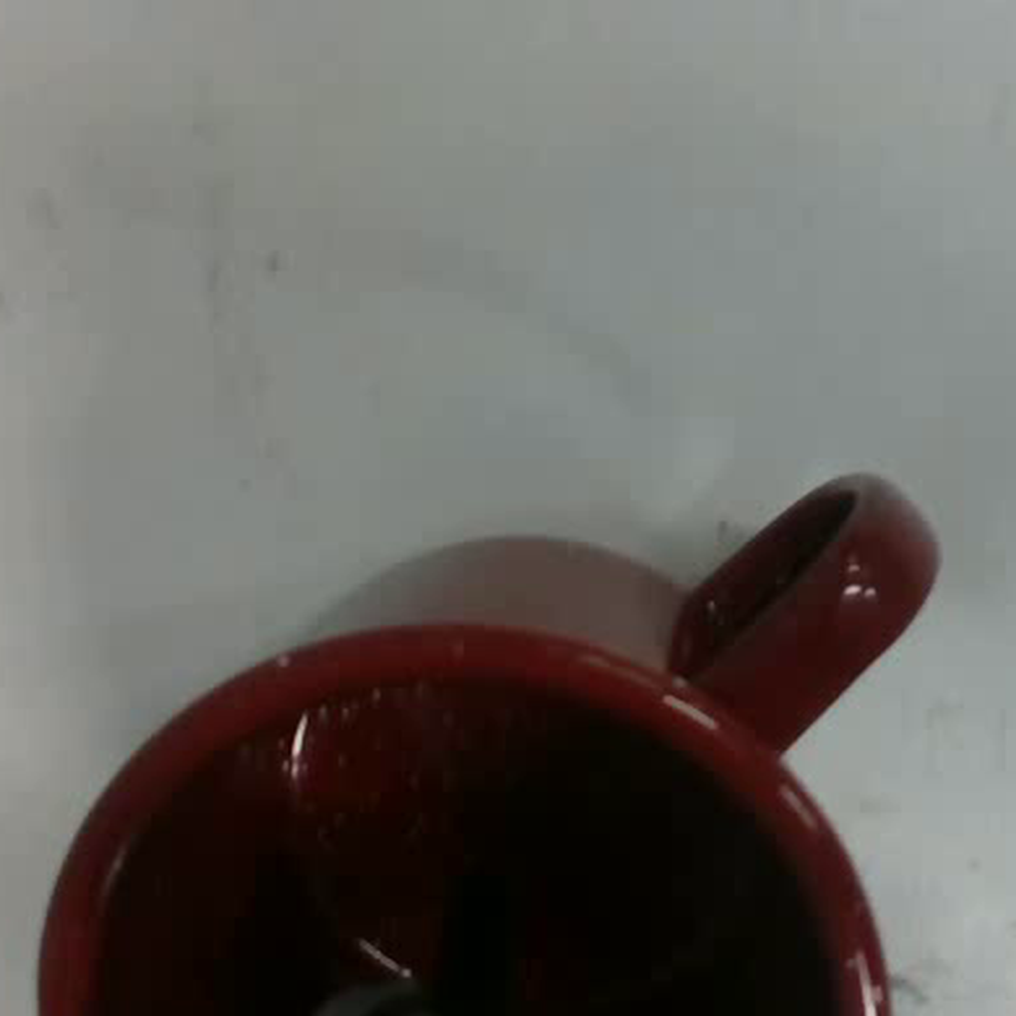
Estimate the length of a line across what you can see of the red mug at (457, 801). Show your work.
Actual size: about 8.1 cm
Endpoints: (110, 786), (820, 817)
Apparent size = sqrt((820 - 110)^2 + (817 - 786)^2) = 711 px
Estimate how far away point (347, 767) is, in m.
0.27
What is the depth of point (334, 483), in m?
0.26
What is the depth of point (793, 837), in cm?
17.6
